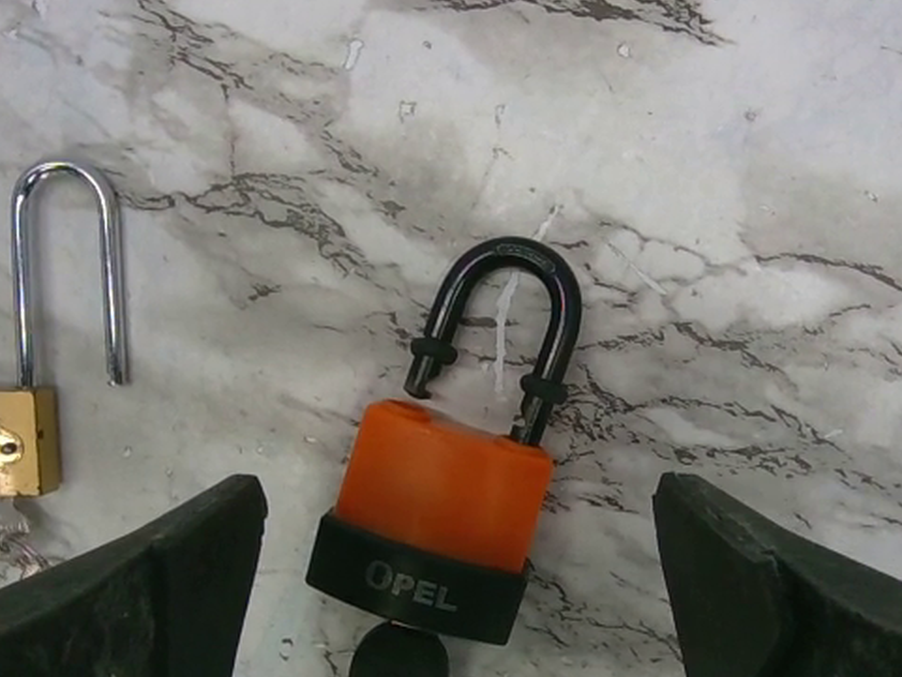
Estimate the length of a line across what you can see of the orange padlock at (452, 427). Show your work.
True size ≈ 3.8 cm
Endpoints: (369, 406), (545, 452)
Size in pixels = √((545 - 369)² + (452 - 406)²) = 182 px
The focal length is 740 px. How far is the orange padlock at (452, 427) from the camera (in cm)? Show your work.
Distance from the camera = focal length × true size / size in pixels = 740 × 3.8 / 182 = 15.5 cm
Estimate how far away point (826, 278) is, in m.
0.157
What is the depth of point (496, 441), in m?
0.154
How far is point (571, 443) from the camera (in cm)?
16.8
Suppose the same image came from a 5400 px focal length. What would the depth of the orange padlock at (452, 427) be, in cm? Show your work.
Distance from the camera = focal length × true size / size in pixels = 5400 × 3.8 / 182 = 112.7 cm
